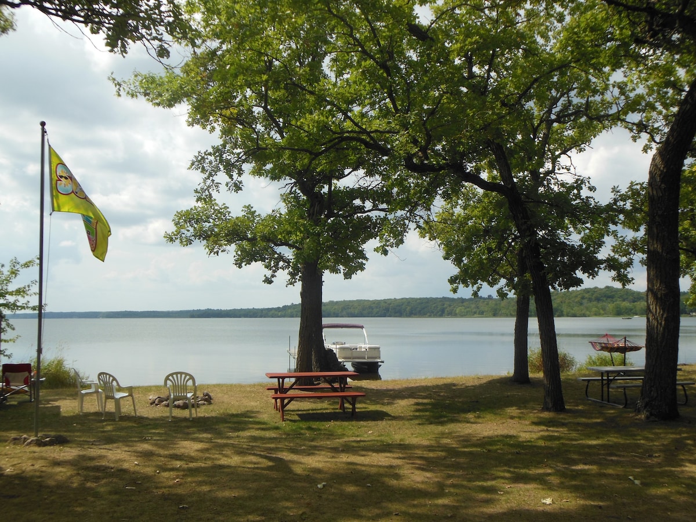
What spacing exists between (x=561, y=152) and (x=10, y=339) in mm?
15941

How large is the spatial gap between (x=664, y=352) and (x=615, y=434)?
161cm

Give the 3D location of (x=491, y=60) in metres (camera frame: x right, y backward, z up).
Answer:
(2.54, -9.73, 3.55)

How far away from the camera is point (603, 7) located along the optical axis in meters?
9.69

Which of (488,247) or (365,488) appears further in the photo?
(488,247)

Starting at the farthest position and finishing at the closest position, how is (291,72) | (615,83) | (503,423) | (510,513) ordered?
(615,83) > (291,72) > (503,423) > (510,513)

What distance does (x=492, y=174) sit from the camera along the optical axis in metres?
13.8

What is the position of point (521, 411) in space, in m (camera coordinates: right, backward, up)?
(3.19, -10.09, -2.76)

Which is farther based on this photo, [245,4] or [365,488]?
[245,4]

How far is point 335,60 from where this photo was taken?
10.4 metres

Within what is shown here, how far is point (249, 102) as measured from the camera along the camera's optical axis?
39.4ft

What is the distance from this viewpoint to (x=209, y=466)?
240 inches

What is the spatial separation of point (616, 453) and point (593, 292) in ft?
208

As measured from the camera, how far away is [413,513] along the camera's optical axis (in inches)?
183

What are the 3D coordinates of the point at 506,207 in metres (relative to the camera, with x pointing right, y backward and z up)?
(3.42, -11.86, 1.16)

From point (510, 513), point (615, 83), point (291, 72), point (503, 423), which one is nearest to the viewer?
point (510, 513)

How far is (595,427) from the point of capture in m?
8.38

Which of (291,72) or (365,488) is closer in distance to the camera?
(365,488)

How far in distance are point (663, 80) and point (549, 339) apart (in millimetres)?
6340

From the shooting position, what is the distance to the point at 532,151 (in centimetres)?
1178

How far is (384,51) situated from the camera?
375 inches

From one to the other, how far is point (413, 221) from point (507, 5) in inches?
228

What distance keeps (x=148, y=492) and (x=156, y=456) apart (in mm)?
1415
